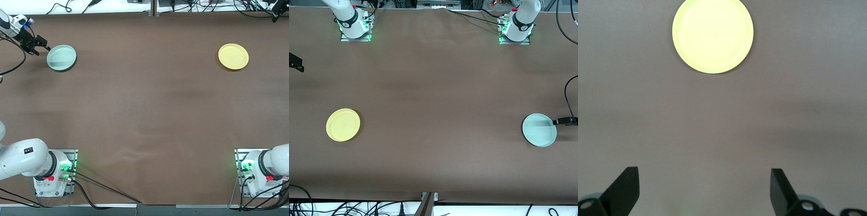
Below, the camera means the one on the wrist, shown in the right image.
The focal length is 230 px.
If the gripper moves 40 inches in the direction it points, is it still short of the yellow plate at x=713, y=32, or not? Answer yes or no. No
